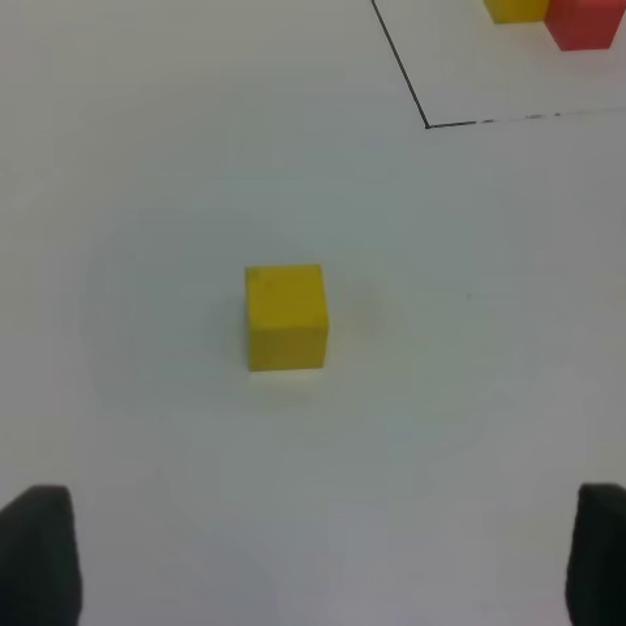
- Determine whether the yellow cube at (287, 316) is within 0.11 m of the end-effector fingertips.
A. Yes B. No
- B
